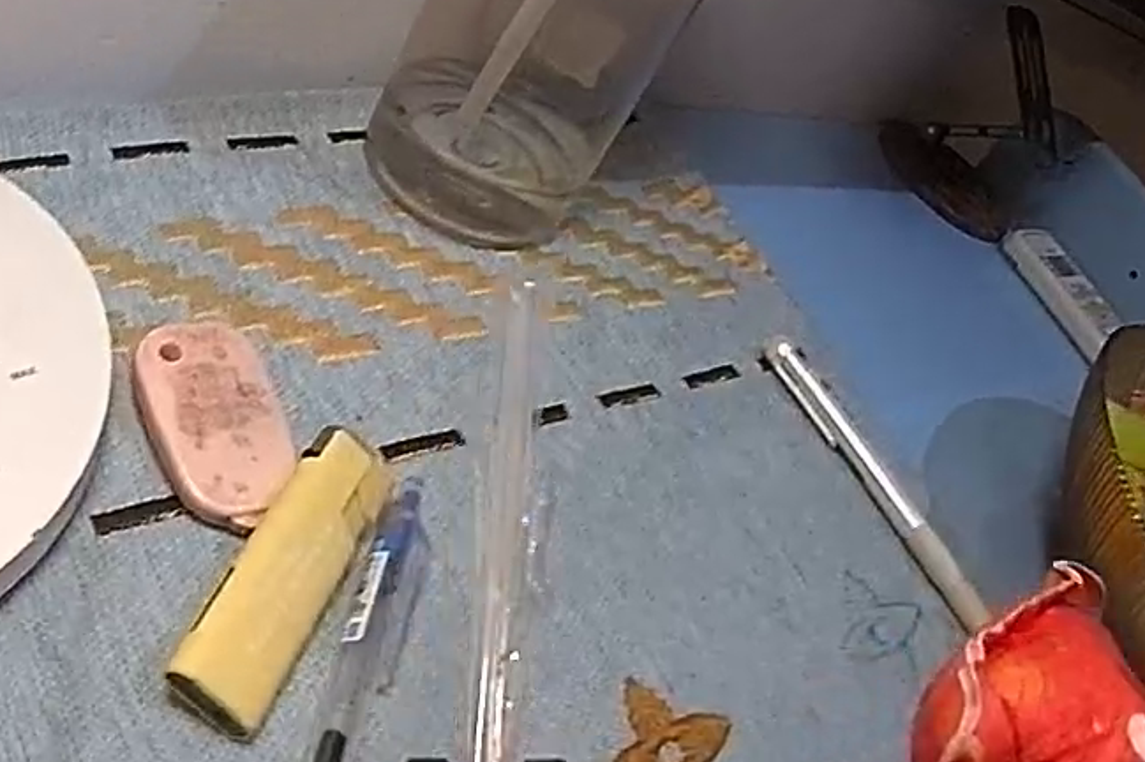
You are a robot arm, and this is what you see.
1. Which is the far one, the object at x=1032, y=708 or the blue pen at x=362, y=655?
Of the object at x=1032, y=708 and the blue pen at x=362, y=655, the more distant from the viewpoint is the blue pen.
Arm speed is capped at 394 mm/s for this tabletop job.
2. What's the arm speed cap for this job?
The arm speed cap is 394 mm/s.
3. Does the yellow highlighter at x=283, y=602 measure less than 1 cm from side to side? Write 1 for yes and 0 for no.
0
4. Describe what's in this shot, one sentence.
A blue patterned cloth holds a small pink rounded object, a pale yellow block-shaped item, some pens and a clear cylinder, with a red crinkled item and a dark ribbed object at the right.
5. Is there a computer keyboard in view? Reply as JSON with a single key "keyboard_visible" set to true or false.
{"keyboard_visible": false}
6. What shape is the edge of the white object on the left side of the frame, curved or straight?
Its edge is curved.
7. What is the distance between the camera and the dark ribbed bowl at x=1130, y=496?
In this image, the depth of the dark ribbed bowl at x=1130, y=496 is roughly 30.7 cm.
